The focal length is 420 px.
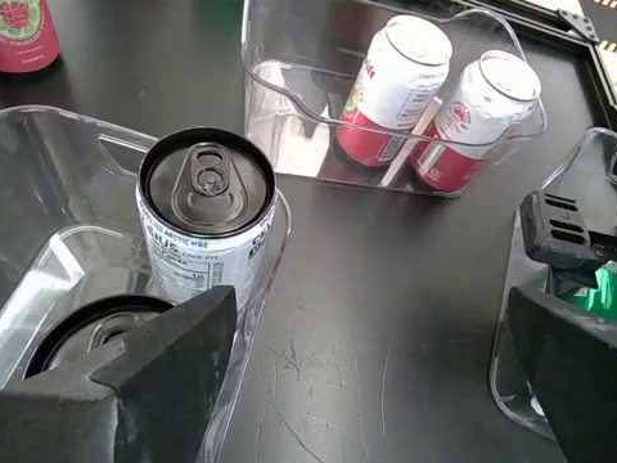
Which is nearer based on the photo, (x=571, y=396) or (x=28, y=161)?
(x=571, y=396)

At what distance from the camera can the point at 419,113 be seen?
33.8cm

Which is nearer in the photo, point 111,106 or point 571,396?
point 571,396

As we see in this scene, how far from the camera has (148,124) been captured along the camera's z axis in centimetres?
37.2

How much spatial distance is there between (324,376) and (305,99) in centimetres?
27.8

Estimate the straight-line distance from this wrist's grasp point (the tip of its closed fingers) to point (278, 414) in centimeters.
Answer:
20.5

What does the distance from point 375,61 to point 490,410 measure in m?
0.285

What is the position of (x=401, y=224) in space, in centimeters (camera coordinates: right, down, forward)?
(8.7, -0.7, 38.3)

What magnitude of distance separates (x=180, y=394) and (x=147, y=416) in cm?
1.1

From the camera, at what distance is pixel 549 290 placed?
0.946ft

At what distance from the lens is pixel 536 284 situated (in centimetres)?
38.4

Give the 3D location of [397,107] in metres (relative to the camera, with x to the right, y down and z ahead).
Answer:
(0.072, -0.099, 0.328)

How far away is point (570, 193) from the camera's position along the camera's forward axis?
45.0cm

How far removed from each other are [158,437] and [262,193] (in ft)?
0.378

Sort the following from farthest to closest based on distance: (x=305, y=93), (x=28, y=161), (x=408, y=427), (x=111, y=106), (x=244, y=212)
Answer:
(x=305, y=93), (x=111, y=106), (x=408, y=427), (x=28, y=161), (x=244, y=212)

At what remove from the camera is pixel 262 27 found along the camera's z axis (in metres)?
0.403

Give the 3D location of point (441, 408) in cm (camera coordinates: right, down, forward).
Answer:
(10.1, 13.4, 30.7)

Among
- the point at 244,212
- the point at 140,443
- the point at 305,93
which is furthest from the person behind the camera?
the point at 305,93

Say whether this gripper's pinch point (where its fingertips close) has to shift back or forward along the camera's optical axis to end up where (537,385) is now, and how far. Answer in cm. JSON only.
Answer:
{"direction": "back", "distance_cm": 1.9}

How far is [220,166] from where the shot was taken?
175mm

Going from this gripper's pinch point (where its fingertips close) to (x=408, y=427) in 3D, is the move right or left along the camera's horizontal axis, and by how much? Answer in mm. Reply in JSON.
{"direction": "right", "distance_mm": 55}

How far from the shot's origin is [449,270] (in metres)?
0.370

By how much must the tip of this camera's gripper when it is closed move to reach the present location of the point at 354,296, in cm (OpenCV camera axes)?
(2.0, 3.4, 22.9)

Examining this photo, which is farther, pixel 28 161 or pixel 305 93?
pixel 305 93

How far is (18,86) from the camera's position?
0.360 m

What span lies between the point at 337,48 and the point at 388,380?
337 millimetres

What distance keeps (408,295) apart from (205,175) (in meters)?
0.231
